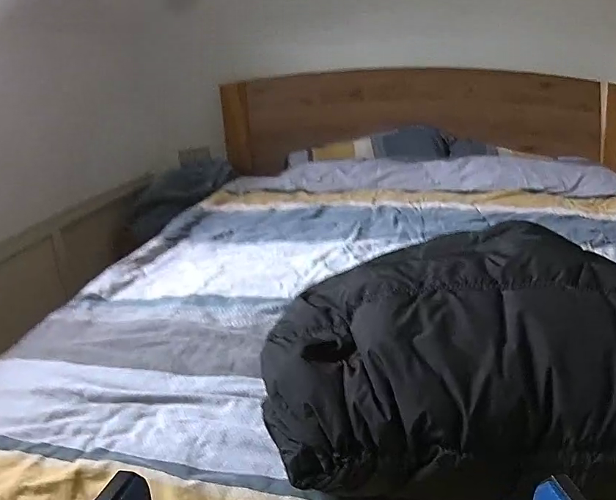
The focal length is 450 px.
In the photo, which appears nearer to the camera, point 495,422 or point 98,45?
point 495,422

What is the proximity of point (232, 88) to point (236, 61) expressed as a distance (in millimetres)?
148

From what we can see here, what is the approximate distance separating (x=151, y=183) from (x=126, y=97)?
465mm

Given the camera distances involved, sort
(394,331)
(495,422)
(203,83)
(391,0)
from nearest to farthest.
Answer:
(495,422) < (394,331) < (391,0) < (203,83)

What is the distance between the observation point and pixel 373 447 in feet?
1.045

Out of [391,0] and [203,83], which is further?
[203,83]

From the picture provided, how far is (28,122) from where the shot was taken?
136.0 centimetres

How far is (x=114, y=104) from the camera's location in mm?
1897

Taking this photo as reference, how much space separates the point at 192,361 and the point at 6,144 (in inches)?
47.46

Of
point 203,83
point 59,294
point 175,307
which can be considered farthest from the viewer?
point 203,83

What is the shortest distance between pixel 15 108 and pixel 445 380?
1606mm

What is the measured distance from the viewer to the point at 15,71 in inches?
49.43

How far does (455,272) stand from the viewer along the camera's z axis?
0.430 meters

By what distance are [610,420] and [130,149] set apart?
2.208 meters

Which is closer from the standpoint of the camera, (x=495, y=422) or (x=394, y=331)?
(x=495, y=422)

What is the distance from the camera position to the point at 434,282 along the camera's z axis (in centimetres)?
42.9

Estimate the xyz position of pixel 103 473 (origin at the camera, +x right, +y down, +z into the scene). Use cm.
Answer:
(-22.5, 22.4, 40.2)

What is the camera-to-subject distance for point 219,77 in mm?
2047

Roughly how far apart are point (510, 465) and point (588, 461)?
0.228ft

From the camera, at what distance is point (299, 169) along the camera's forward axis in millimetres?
1791

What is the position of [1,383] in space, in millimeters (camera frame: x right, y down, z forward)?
(-501, 183, 586)

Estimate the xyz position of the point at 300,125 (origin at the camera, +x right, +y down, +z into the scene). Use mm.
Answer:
(-40, -572, 2018)

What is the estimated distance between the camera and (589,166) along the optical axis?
5.191 feet
